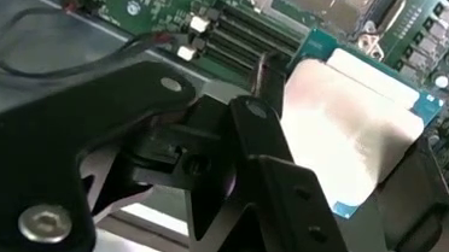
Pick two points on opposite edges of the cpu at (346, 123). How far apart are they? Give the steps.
Actual span ~ 4.2 cm
Opposite edges: (290, 77), (395, 163)
Span in pixels = sqrt((395 - 290)**2 + (163 - 77)**2) = 136 px
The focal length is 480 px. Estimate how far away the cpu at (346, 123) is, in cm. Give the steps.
Depth = focal length * actual span / span in pixels = 480 * 4.2 / 136 = 14.8 cm
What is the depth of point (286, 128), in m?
0.142
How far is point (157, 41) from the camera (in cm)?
27.2
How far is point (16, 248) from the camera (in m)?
0.060
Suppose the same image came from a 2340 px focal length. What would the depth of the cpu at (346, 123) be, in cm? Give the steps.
Depth = focal length * actual span / span in pixels = 2340 * 4.2 / 136 = 72.3 cm
